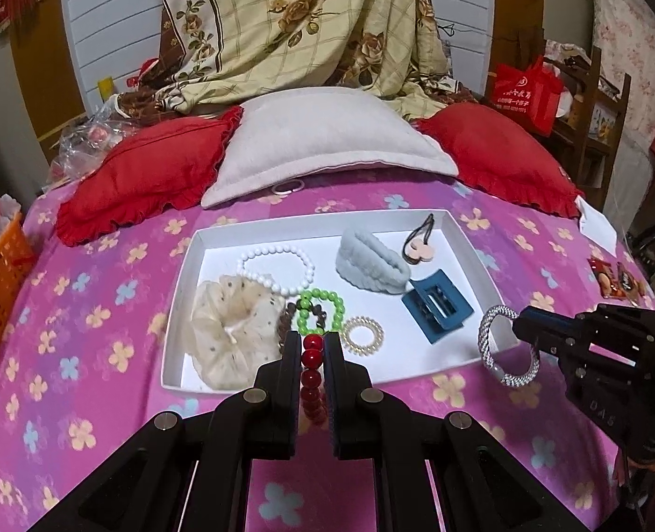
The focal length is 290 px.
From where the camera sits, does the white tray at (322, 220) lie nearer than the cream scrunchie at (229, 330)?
no
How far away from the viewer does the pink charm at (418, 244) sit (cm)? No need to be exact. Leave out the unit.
35
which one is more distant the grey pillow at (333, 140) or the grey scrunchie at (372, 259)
grey pillow
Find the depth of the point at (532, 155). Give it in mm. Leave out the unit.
435
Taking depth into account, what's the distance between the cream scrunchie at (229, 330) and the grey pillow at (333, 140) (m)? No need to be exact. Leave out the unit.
0.32
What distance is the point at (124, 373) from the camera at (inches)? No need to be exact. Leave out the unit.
9
